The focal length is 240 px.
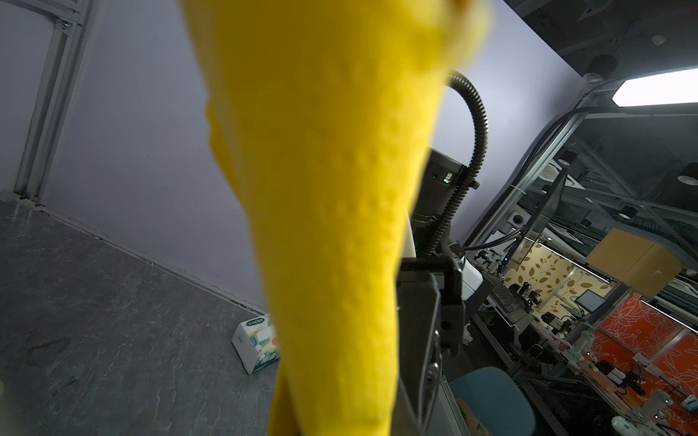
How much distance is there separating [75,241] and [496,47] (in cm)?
102.5

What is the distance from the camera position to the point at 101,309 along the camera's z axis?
17.81 inches

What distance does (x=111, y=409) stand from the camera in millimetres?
357

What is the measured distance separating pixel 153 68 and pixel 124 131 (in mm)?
151

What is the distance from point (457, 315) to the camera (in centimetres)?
14.8

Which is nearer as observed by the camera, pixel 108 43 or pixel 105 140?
pixel 108 43

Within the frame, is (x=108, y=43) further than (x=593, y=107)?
No

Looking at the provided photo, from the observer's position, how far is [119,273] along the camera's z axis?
525 millimetres

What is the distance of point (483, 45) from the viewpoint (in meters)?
0.57

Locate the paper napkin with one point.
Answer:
[332,226]

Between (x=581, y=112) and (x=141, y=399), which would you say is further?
(x=581, y=112)

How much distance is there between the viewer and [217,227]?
63.7 cm

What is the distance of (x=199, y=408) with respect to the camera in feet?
1.36

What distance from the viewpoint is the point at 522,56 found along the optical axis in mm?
590

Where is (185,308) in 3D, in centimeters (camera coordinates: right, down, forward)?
(-37.5, 19.6, 54.8)

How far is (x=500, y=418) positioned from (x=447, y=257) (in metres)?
1.46

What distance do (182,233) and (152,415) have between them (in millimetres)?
378

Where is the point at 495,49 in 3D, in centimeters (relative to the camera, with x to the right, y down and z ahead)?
(33.5, -36.5, 58.0)
